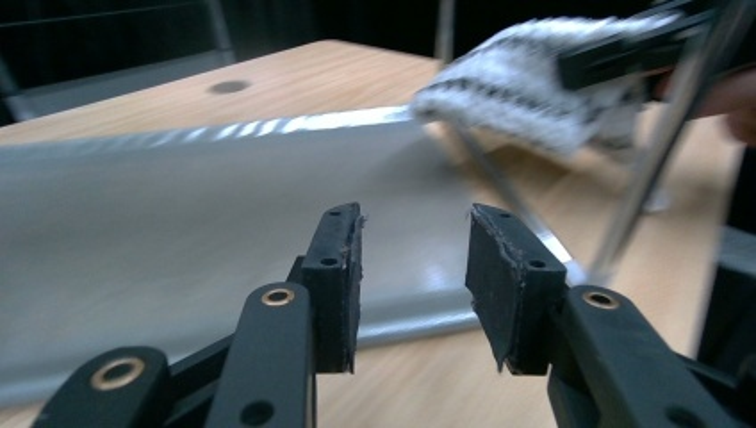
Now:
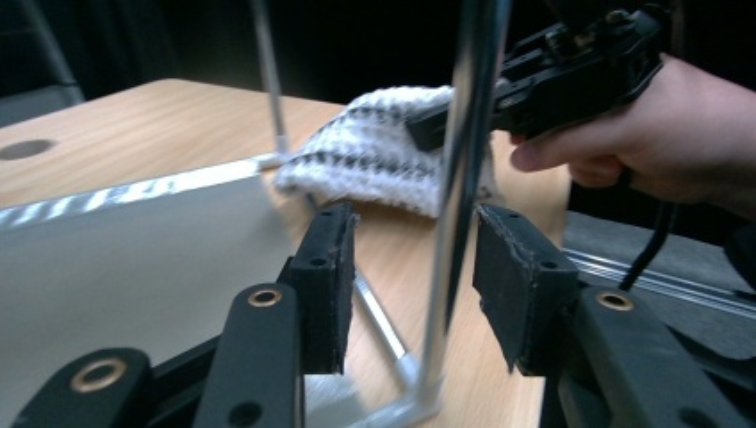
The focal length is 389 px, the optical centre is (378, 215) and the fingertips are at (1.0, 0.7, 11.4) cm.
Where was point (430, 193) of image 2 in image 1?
[568, 134]
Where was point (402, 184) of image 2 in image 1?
[539, 121]
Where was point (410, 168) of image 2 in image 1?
[551, 106]
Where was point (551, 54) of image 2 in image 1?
out of view
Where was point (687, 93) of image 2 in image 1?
out of view
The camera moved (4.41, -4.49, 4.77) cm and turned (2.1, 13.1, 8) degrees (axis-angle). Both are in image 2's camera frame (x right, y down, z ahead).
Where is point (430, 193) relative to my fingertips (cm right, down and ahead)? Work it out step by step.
In image 1: (568, 134)
Lens distortion: small
Without the rotation = (568, 134) rotated by (-2.1, -13.1, -8) degrees = (456, 137)
Disparity in y = 137 - 193 = -56 px
Pixels from centre = 137 - 215 = -78 px
Depth = (focal length × move down - pixels from centre × move ahead) / disparity = (389 × (-4.49) - (-78) × 4.77) / (-56) = (-1746.61 - (-372.06)) / (-56) = -1374.55 / (-56) = 24.5 cm
Right of the camera = (x - centre x) × depth / focal length = (430 - 378) × 24.5 / 389 = 3.3 cm
Down from the camera = (y - centre y) × depth / focal length = (193 - 215) × 24.5 / 389 = -1.4 cm
From the fingertips = (right, down, depth) - fingertips = (3.3, -1.4, 24.5) - (1.0, 0.7, 11.4) = (2.3, -2.1, 13.1) cm
Would closing now pinch that exact spot? no
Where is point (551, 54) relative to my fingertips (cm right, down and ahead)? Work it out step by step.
In image 1: out of view, so can't triangulate
Depth by eye ≈ 21.8 cm
Right of the camera = (x - centre x) × depth / focal length = (551 - 378) × 21.8 / 389 = 9.7 cm
Down from the camera = (y - centre y) × depth / focal length = (54 - 215) × 21.8 / 389 = -9.0 cm
From the fingertips = (right, down, depth) - fingertips = (9.7, -9.0, 21.8) - (1.0, 0.7, 11.4) = (8.7, -9.7, 10.4) cm
Would closing now pinch that exact spot? no
